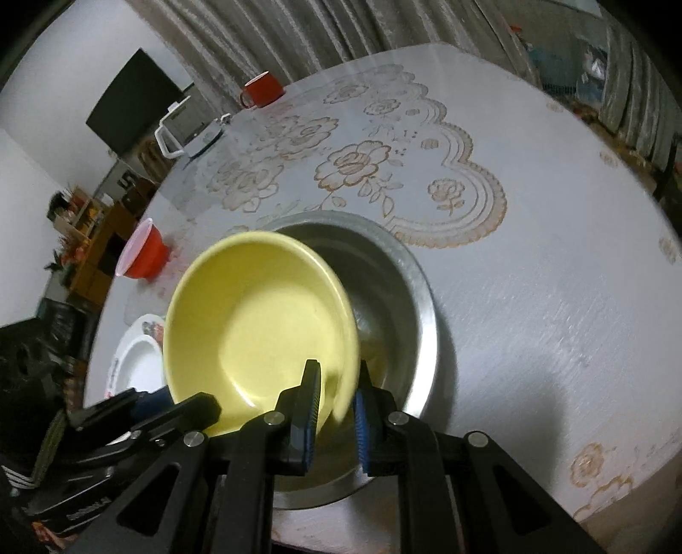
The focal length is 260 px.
Say the depth of the spot at pixel x=398, y=433.
=> Around 71 mm.
Can you tell how far the spot at pixel x=553, y=367 is from the camera?
=> Around 112 mm.
More than 50 mm between the camera and the spot at pixel x=403, y=467? Reply YES or NO.
=> YES.
Depth reading at the spot at pixel x=481, y=272?
=> Around 157 mm.
